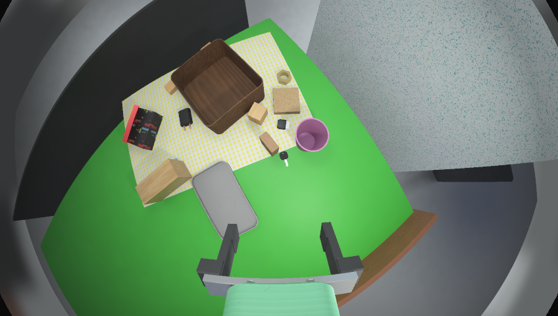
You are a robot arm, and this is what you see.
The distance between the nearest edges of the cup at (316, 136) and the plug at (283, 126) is 2.9cm.
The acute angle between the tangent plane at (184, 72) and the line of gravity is 0 degrees.
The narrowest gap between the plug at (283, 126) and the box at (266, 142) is 3.9cm.
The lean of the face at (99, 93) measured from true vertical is 0 degrees.
